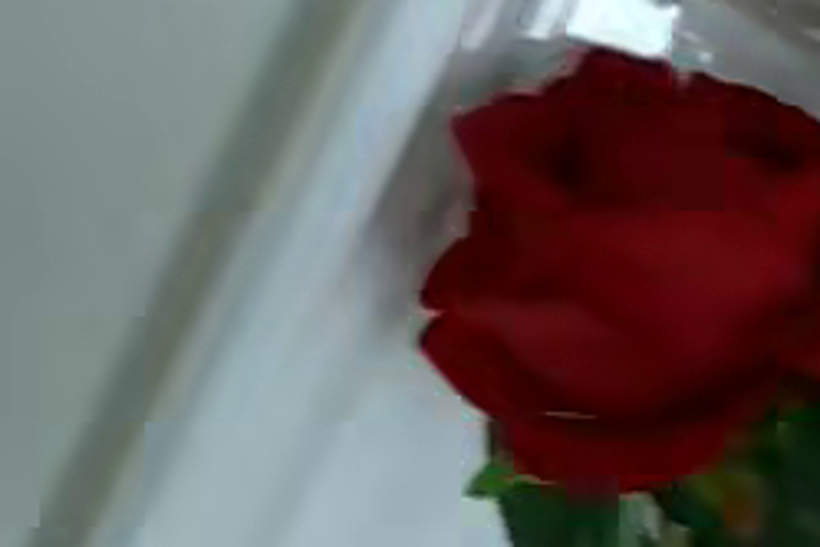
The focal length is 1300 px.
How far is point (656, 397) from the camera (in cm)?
21.1
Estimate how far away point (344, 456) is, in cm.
27.6
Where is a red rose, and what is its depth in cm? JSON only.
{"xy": [620, 271], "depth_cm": 20.4}
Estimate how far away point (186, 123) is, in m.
0.26
